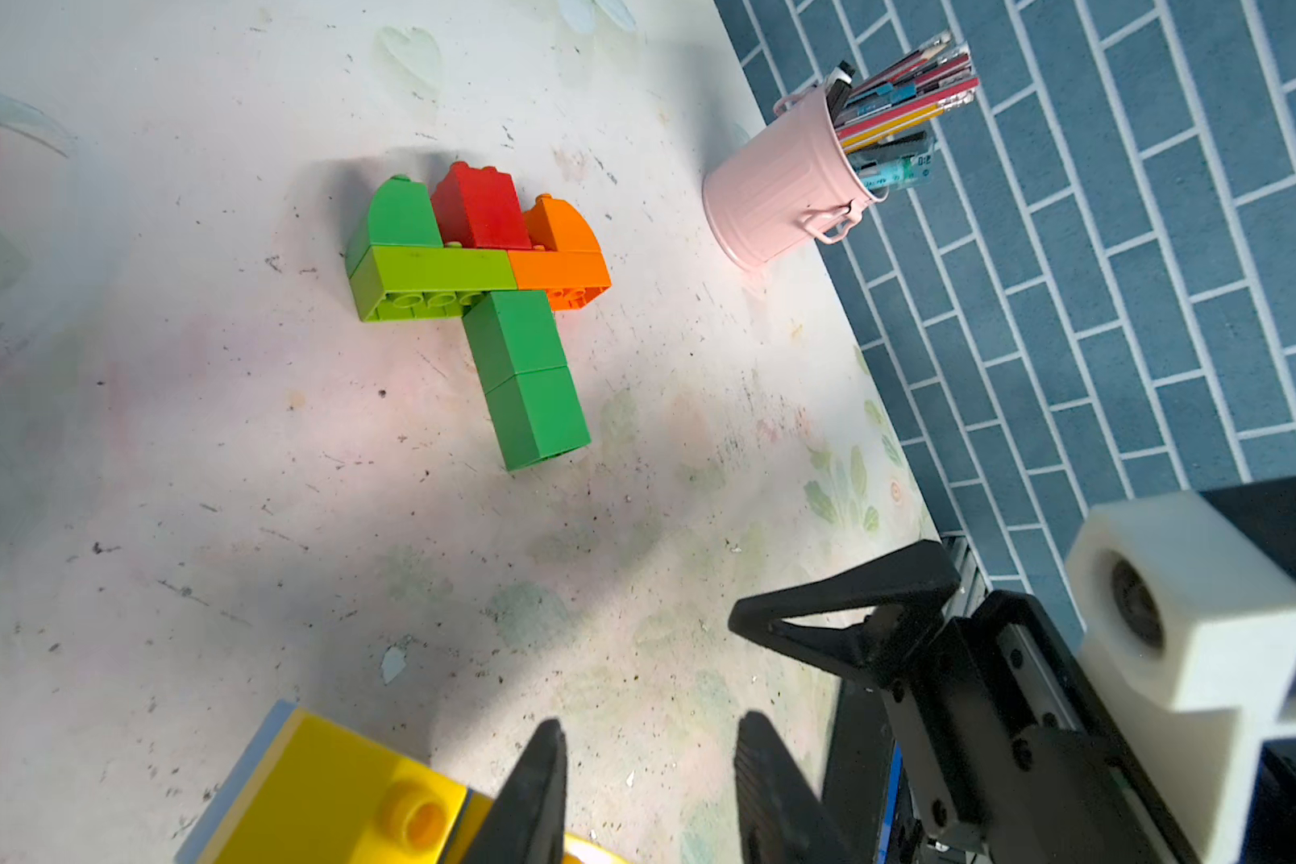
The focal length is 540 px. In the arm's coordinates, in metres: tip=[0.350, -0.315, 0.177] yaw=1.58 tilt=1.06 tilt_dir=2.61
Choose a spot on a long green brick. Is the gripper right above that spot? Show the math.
Long green brick: pixel (512, 325)
Spot straight below the gripper: (359, 683)
Offset right in the picture ≈ 0.031 m
Offset up in the picture ≈ 0.145 m
Picture right, in the arm's axes = (cos(yaw), sin(yaw)) = (cos(1.58), sin(1.58)) = (-0.009, 1.000)
Picture up, in the arm's axes = (-sin(yaw), cos(yaw)) = (-1.000, -0.009)
Move = offset right · picture right + offset up · picture up = 0.031 · (-0.009, 1.000) + 0.145 · (-1.000, -0.009) = (-0.145, 0.030) m
Goal = tip + move = (0.350, -0.315) + (-0.145, 0.030) = (0.205, -0.285) m
Length of the move = √((-0.145)² + 0.030²) = 0.148 m
Lined up (within 0.02 m)? 0.148 ≥ 0.02, so no
